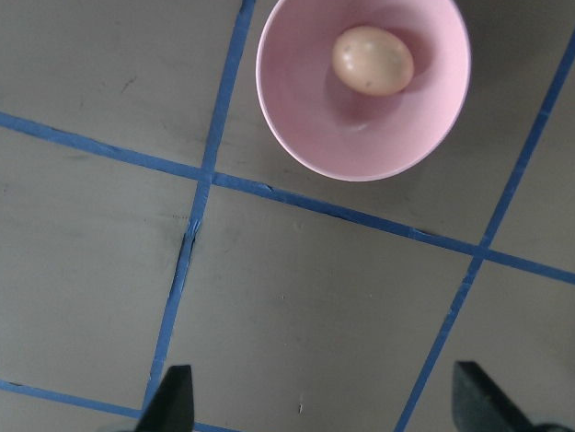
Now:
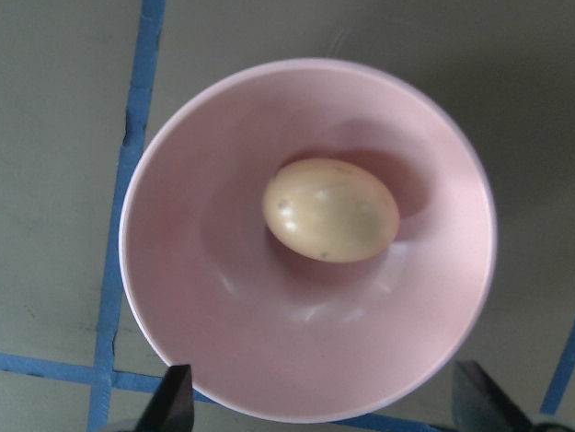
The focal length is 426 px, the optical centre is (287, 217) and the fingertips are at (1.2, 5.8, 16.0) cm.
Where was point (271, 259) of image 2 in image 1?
[327, 99]
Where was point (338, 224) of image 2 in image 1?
[378, 63]
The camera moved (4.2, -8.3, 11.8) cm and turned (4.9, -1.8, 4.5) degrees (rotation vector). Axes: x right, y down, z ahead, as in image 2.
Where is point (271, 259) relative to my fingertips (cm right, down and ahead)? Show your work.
Match in image 1: (327, 99)
Lens distortion: small
Without the rotation = (327, 99) rotated by (-4.9, 1.8, -4.5) degrees = (332, 134)
Parallax in y = 134 - 259 = -125 px
Pixels from centre = 134 - 217 = -83 px
Depth = (focal length * move down - pixels from centre * move ahead) / parallax = (426 * (-8.3) - (-83) * 11.8) / (-125) = (-3535.8 - (-979.4)) / (-125) = -2556.4 / (-125) = 20.5 cm
Right of the camera = (x - centre x) * depth / focal length = (271 - 287) * 20.5 / 426 = -0.8 cm
Down from the camera = (y - centre y) * depth / focal length = (259 - 217) * 20.5 / 426 = 2.0 cm
Offset = (right, down, depth) - fingertips = (-0.8, 2.0, 20.5) - (1.2, 5.8, 16.0) = (-2.0, -3.8, 4.5) cm
Between the fingers? no
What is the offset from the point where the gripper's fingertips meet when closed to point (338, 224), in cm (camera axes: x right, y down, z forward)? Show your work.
Match in image 1: (378, 63)
Lens distortion: small
Without the rotation = (378, 63) rotated by (-4.9, 1.8, -4.5) degrees = (379, 95)
Parallax in y = 95 - 224 = -129 px
Pixels from centre = 95 - 217 = -122 px
Depth = (focal length * move down - pixels from centre * move ahead) / parallax = (426 * (-8.3) - (-122) * 11.8) / (-129) = (-3535.8 - (-1439.6)) / (-129) = -2096.2 / (-129) = 16.2 cm
Right of the camera = (x - centre x) * depth / focal length = (338 - 287) * 16.2 / 426 = 1.9 cm
Down from the camera = (y - centre y) * depth / focal length = (224 - 217) * 16.2 / 426 = 0.3 cm
Offset = (right, down, depth) - fingertips = (1.9, 0.3, 16.2) - (1.2, 5.8, 16.0) = (0.7, -5.5, 0.2) cm
Between the fingers? no
